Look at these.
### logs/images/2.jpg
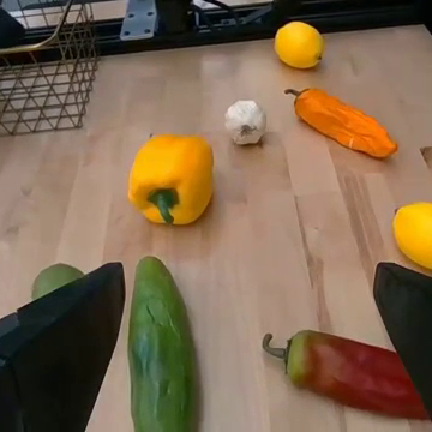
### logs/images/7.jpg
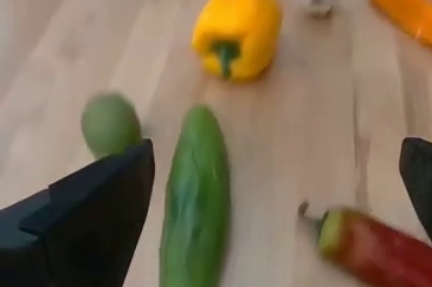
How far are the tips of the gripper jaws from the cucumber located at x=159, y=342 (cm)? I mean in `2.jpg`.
About 18.0 cm.
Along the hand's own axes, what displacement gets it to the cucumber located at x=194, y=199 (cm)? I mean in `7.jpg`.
4.2 cm to the left, 10.1 cm down and 12.6 cm forward.
